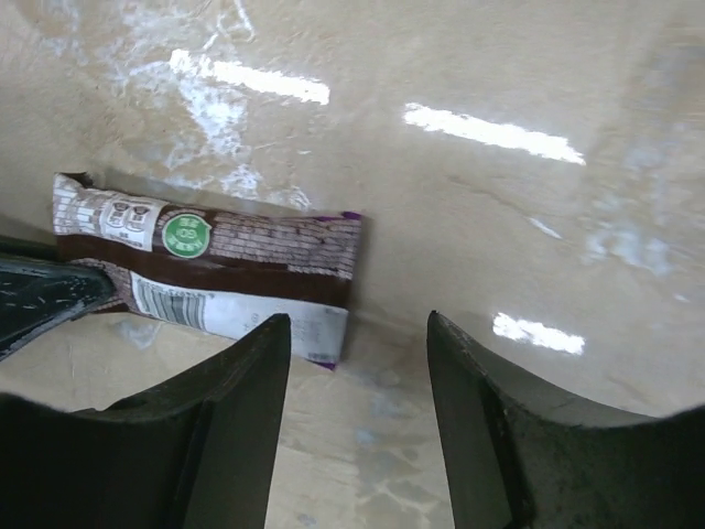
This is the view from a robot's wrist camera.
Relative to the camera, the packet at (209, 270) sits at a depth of 15.5 cm.
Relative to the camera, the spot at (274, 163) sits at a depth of 16.5 cm.
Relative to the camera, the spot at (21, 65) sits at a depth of 17.3 cm.
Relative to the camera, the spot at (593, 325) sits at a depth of 15.8 cm.
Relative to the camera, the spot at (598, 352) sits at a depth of 16.0 cm.
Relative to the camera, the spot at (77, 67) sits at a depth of 17.0 cm.
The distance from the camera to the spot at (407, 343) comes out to 17.2 cm.
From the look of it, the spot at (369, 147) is 15.8 cm from the camera.
